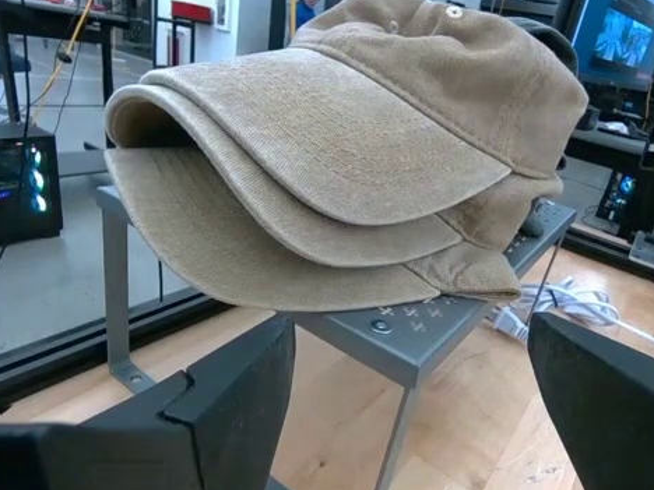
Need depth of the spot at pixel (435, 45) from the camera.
Judging by eye, the spot at pixel (435, 45) is 20.3 cm from the camera.

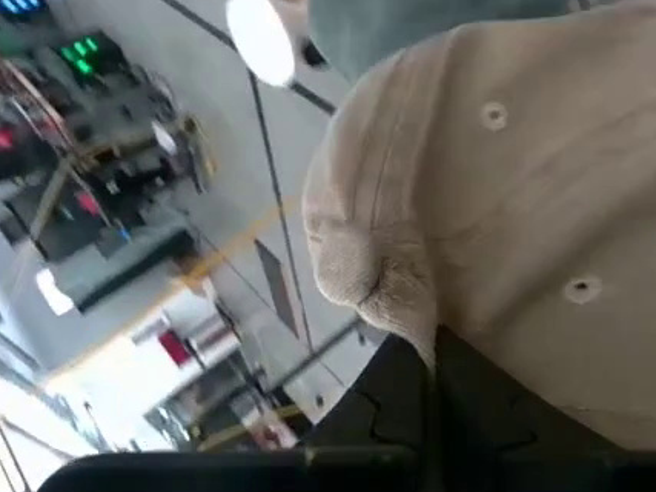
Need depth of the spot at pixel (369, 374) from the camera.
Judging by eye, the spot at pixel (369, 374) is 7.9 cm from the camera.

